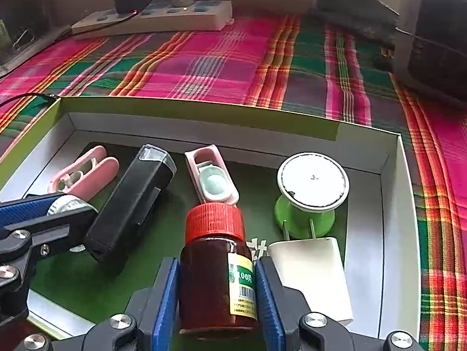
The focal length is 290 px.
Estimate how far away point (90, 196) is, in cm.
17.1
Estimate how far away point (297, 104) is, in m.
0.224
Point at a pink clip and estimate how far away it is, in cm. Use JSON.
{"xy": [73, 179], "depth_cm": 17.1}
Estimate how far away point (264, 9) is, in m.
0.394
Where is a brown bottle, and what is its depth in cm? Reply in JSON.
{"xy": [217, 279], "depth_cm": 9.8}
